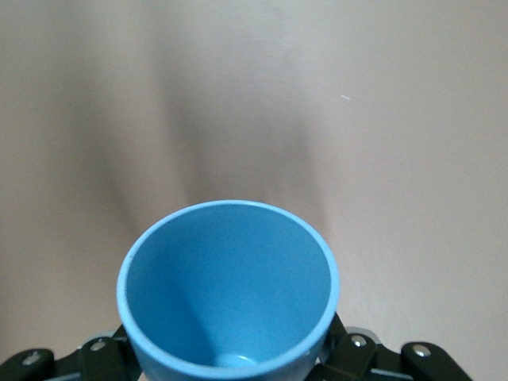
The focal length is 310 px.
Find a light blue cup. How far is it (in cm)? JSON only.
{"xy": [228, 286], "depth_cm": 15.7}
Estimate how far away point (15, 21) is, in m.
0.315
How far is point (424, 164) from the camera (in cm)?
24.3
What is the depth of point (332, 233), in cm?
25.1
